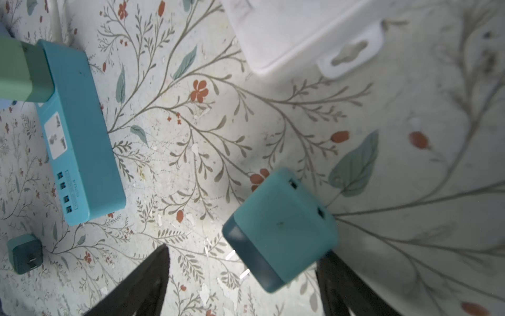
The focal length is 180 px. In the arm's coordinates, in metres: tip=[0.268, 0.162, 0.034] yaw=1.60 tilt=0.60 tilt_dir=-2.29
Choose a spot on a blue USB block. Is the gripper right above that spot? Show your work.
Blue USB block: pixel (76, 136)
Going straight down, the gripper lands at: (258, 233)
Offset right in the image ≈ -0.162 m
Offset up in the image ≈ 0.060 m
Image right, in the arm's axes = (cos(yaw), sin(yaw)) = (cos(1.60), sin(1.60)) = (-0.029, 1.000)
Image up, in the arm's axes = (-sin(yaw), cos(yaw)) = (-1.000, -0.029)
Move = offset right × image right + offset up × image up = -0.162 × (-0.029, 1.000) + 0.060 × (-1.000, -0.029) = (-0.055, -0.164) m
New position = tip + move = (0.268, 0.162) + (-0.055, -0.164) = (0.213, -0.002) m
Length of the move = √((-0.055)² + (-0.164)²) = 0.173 m
Lined up (within 0.02 m)? 0.173 ≥ 0.02, so no
